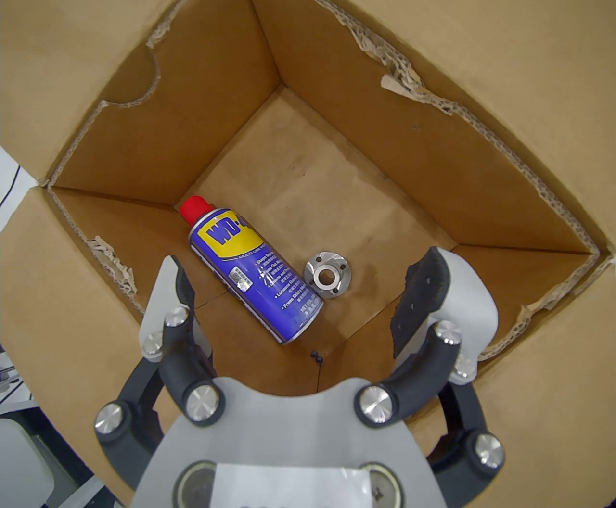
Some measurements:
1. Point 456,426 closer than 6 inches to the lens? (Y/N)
Y
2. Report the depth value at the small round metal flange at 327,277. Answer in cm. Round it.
27 centimeters
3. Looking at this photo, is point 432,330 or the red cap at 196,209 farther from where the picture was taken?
the red cap at 196,209
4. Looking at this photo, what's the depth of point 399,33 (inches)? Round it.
4 inches
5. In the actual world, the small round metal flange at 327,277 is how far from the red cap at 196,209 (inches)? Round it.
7 inches
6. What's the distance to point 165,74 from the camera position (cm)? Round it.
17 centimeters
